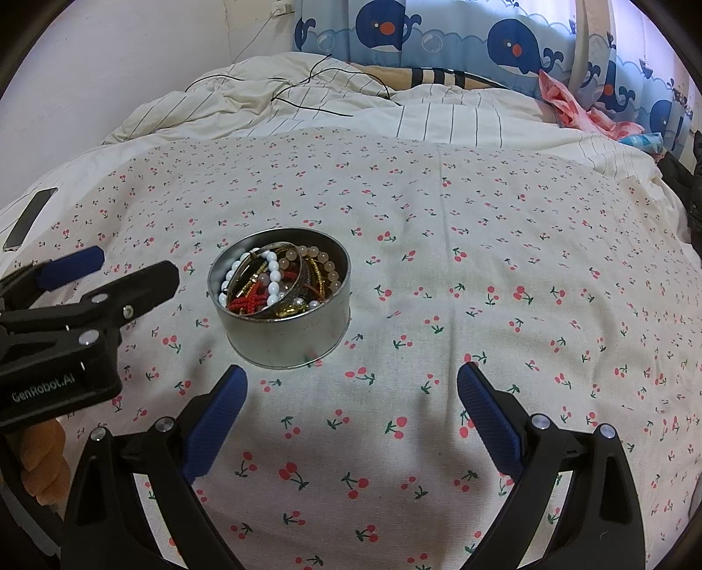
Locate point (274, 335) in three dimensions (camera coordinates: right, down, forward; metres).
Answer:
(-0.044, 0.023, 0.147)

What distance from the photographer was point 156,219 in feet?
0.943

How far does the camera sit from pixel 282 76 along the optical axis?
61.3 cm

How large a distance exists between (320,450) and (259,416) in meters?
0.044

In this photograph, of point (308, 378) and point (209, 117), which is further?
point (209, 117)

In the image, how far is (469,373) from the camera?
0.319 feet

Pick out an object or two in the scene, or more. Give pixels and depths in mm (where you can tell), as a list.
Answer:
- cherry-print sheet (482, 245): 230 mm
- whale-print curtain (438, 31)
- round metal tin (283, 307): 162 mm
- white bead bracelet (272, 273)
- phone (29, 216)

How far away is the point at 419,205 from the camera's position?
0.902 ft

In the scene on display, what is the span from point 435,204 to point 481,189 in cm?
9.2

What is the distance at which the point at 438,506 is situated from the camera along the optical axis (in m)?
0.105

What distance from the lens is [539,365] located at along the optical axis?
150mm

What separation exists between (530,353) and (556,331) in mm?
35

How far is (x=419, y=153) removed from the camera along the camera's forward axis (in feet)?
1.194

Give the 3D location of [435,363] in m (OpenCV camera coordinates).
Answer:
(0.052, 0.043, 0.160)

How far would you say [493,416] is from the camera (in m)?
0.074

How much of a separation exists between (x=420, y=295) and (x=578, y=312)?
0.144 m

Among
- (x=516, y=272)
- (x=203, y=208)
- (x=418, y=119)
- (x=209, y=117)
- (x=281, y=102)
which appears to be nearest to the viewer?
(x=516, y=272)

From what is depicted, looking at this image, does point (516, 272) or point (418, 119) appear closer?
point (516, 272)
